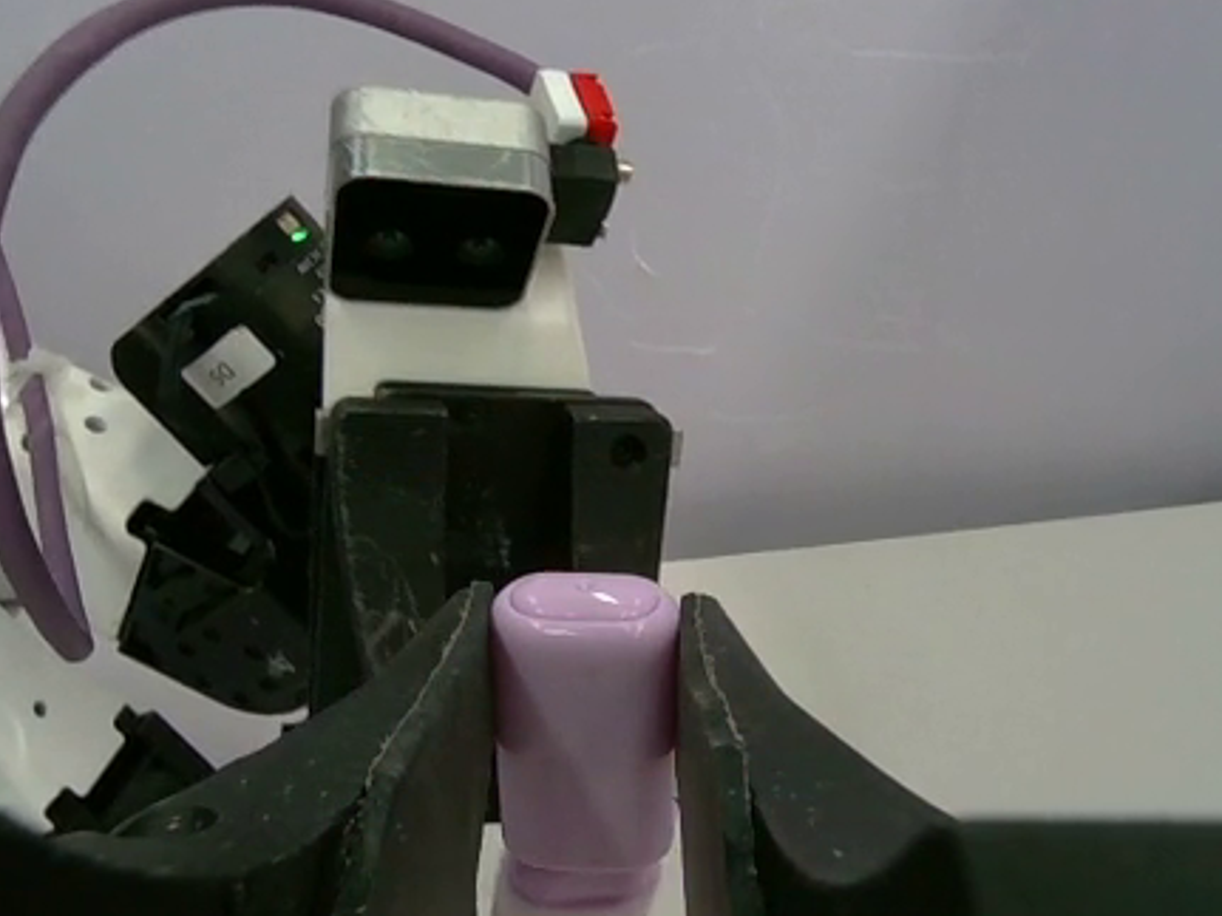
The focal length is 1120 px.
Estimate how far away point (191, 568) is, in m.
0.318
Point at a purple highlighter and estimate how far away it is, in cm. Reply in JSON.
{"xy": [588, 645], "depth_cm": 13.0}
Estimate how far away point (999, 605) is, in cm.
73.6
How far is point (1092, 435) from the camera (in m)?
0.823
